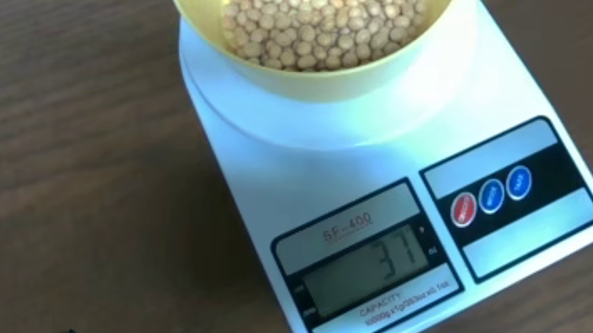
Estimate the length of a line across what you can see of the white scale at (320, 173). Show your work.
Actual span ~ 15.0 cm
Opposite edges: (240, 208), (523, 67)
Apparent span = sqrt((523 - 240)**2 + (208 - 67)**2) = 316 px
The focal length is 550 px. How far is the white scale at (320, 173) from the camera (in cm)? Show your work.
Depth = focal length * actual span / apparent span = 550 * 15.0 / 316 = 26.1 cm
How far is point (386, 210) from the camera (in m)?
0.24
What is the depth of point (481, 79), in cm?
26.0
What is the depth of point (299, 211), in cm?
23.7
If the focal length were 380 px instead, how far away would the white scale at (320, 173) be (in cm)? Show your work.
Depth = focal length * actual span / apparent span = 380 * 15.0 / 316 = 18.0 cm
